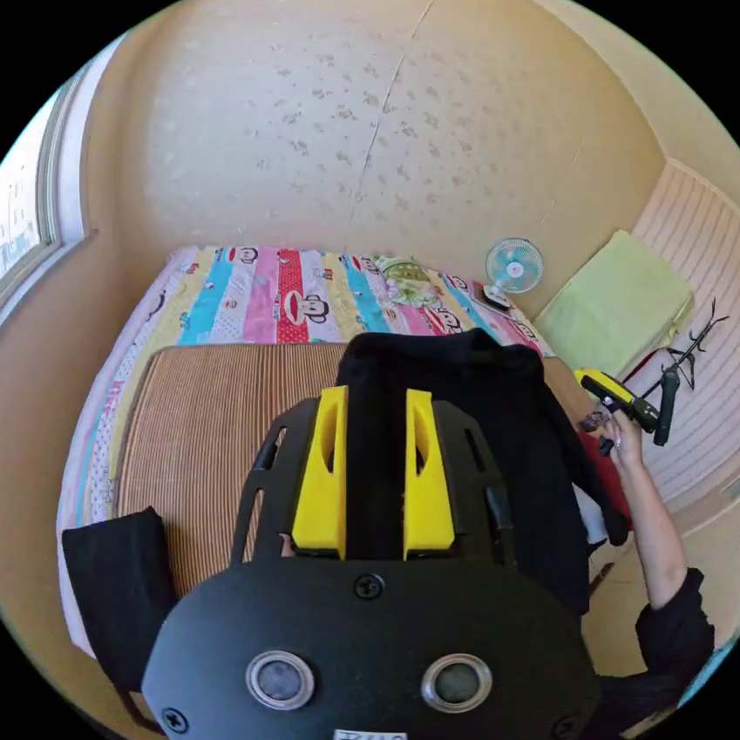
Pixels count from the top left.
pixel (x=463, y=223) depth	1.3 metres
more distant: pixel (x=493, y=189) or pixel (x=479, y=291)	pixel (x=479, y=291)
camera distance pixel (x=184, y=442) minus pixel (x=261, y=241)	-0.7 metres
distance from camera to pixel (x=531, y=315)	2.1 metres
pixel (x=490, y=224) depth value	1.4 metres
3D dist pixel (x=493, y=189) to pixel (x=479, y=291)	0.7 metres
